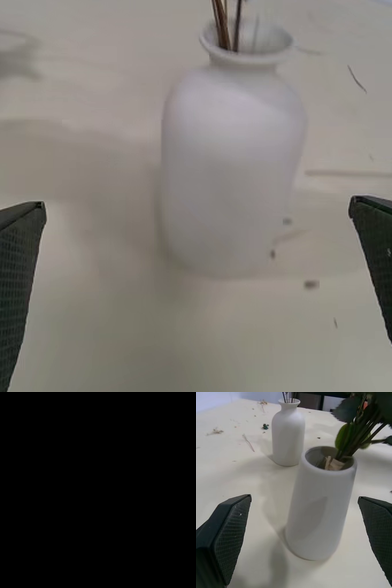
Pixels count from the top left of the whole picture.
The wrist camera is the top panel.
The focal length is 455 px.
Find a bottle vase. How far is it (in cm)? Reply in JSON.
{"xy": [232, 175], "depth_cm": 23.1}
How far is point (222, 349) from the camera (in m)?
0.24
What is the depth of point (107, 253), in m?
0.29
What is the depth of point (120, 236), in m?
0.30
